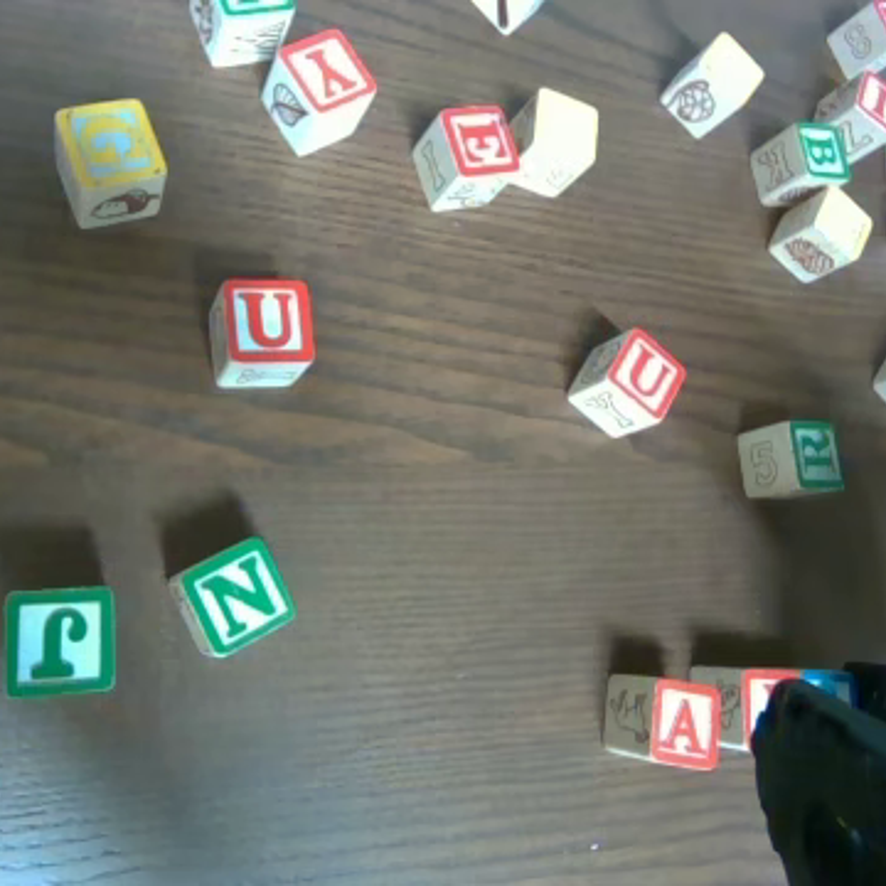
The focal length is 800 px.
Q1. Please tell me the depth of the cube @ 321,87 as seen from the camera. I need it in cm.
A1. 30.4 cm

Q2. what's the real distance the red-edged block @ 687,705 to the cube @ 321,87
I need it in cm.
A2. 27.2 cm

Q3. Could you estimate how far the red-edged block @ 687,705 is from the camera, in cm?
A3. 30.0 cm

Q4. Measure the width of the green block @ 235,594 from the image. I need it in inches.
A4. 1.3 in

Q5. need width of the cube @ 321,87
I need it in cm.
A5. 4.1 cm

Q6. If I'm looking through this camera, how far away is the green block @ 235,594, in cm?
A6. 25.2 cm

